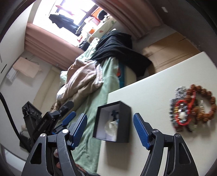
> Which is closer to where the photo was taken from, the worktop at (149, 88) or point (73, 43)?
worktop at (149, 88)
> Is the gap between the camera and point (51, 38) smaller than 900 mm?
no
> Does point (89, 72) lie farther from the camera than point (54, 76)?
no
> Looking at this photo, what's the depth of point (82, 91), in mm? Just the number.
496
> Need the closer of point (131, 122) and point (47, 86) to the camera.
point (131, 122)
